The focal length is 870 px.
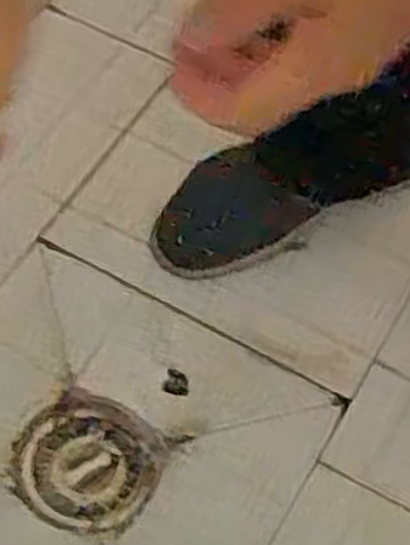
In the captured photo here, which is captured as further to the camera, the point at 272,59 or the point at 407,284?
the point at 407,284

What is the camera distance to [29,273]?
75.4 centimetres

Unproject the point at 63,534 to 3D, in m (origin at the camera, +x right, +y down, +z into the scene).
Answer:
(-0.107, 0.199, 0.636)

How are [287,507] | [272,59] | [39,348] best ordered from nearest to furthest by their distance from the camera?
[272,59]
[287,507]
[39,348]

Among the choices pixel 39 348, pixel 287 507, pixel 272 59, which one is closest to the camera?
pixel 272 59

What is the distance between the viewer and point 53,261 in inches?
30.07

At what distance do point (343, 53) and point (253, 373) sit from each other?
1.300 feet

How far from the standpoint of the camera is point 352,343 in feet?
2.45

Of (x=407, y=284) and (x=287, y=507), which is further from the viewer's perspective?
(x=407, y=284)

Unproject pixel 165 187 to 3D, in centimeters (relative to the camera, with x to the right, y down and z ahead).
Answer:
(-3.8, -7.7, 80.9)

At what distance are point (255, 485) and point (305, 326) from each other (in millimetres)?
158

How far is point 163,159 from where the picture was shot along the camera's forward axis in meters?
0.82

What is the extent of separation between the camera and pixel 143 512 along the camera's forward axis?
0.65m

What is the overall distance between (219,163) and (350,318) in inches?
7.37

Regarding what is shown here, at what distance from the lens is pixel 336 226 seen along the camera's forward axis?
0.81 metres

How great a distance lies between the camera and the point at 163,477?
668 millimetres

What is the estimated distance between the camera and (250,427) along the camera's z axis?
69.5 cm

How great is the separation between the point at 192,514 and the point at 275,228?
28.2 centimetres

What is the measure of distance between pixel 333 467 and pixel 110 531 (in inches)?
7.11

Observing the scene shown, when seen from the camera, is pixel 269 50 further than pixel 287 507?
No

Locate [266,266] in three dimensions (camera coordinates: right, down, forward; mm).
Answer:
(54, -5, 792)

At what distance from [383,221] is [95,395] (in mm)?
306

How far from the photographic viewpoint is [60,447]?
2.221 ft
